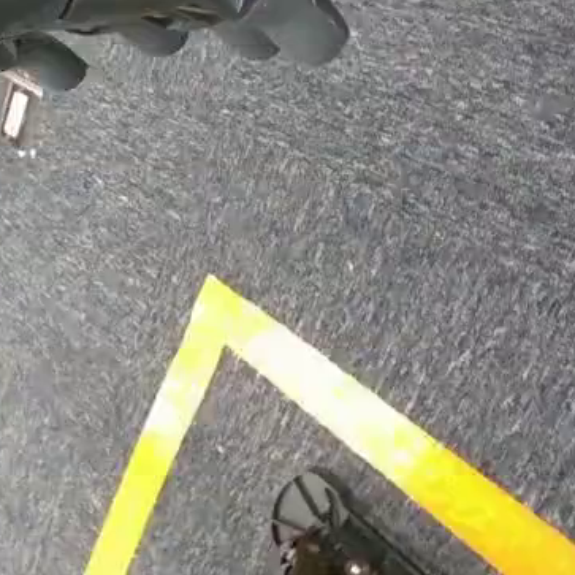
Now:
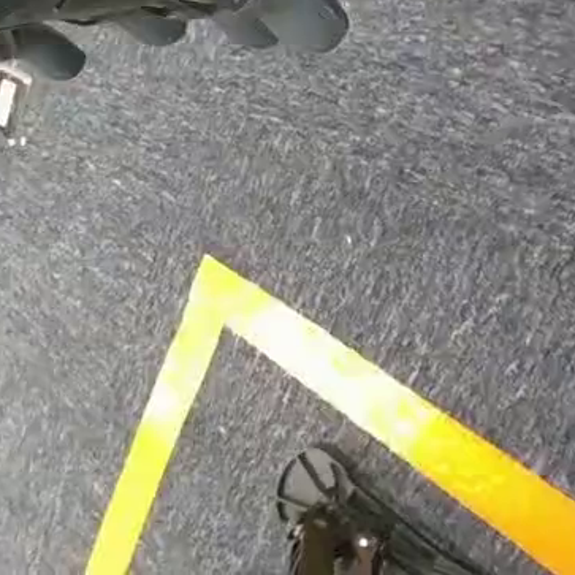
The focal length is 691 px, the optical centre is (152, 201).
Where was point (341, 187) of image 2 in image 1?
[344, 214]
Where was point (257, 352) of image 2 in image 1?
[257, 374]
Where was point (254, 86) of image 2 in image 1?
[262, 110]
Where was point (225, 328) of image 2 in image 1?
[226, 348]
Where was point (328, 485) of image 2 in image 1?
[322, 510]
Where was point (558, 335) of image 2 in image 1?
[555, 371]
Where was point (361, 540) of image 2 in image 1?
[354, 567]
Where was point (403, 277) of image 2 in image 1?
[402, 306]
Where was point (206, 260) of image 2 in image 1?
[210, 280]
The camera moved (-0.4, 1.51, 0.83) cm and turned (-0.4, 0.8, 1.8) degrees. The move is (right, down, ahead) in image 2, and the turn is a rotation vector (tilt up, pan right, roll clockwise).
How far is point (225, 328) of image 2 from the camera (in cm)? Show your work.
Same point in image 1: (226, 348)
Lens distortion: small
Without the rotation = (226, 348) rotated by (0.4, -0.8, -1.8) degrees = (221, 341)
Disparity in y = 341 - 328 = 13 px
Pixels from centre = 341 - 201 = 140 px
Depth = (focal length * move down - pixels from centre * move ahead) / disparity = (691 * 1.51 - 140 * 0.83) / 13 = (1043.41 - 116.2) / 13 = 927.21 / 13 = 71.3 cm
